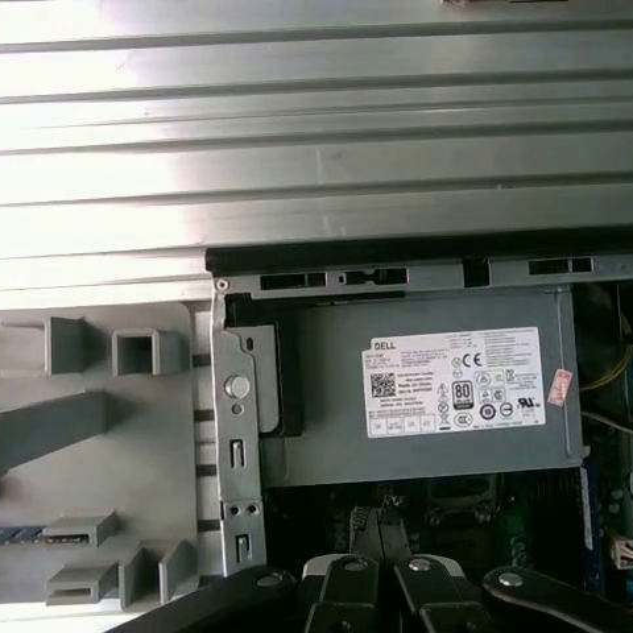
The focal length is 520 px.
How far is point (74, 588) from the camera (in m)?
0.354
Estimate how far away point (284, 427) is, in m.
0.213
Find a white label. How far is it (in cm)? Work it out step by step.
Pixel: (459, 381)
Opposite edges: (364, 389), (541, 375)
Apparent span = √((541 − 364)² + (389 − 375)²) = 178 px
Actual span ≈ 7.7 cm
Distance from the camera = focal length × actual span / apparent span = 520 × 7.7 / 178 = 22.5 cm
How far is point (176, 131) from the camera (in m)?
0.386
